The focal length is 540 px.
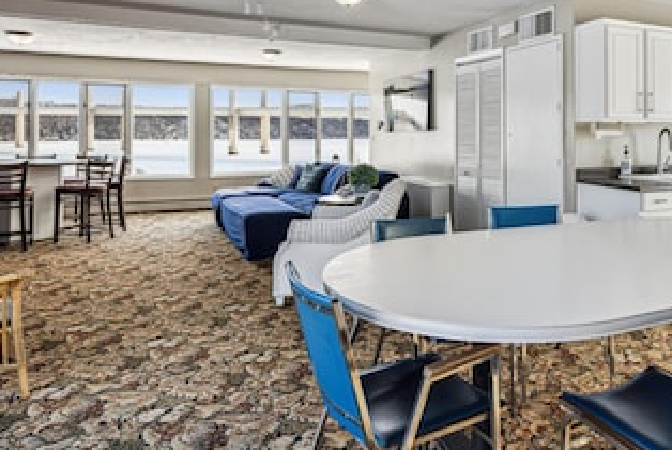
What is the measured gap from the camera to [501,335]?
1.36 meters

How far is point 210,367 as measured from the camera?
11.2 ft

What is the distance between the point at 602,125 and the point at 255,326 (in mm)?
3217

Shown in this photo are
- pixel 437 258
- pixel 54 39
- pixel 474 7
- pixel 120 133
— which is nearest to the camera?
pixel 437 258

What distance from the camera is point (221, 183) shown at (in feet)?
32.6

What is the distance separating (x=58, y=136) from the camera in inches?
367

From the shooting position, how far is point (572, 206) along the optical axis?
4387 millimetres

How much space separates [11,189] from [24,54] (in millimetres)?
3033

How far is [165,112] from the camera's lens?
965 centimetres

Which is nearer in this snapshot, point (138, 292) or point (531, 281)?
point (531, 281)

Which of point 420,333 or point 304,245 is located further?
point 304,245

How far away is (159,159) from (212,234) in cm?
293

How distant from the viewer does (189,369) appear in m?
3.40

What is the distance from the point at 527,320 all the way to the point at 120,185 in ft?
23.9

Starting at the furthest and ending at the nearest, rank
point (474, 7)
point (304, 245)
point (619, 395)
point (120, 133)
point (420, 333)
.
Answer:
point (120, 133)
point (474, 7)
point (304, 245)
point (619, 395)
point (420, 333)

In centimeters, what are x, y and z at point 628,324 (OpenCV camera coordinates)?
(78, 27, 138)

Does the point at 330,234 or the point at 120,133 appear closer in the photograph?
the point at 330,234

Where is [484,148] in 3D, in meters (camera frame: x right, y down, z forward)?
(1.59, -0.80, 5.48)

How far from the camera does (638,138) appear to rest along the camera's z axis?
14.8ft

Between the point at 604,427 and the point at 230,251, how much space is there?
17.0 ft

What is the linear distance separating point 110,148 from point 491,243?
27.7 ft

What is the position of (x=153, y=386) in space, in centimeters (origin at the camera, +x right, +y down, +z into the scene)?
(-88, 79, 323)

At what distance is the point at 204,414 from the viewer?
9.45ft
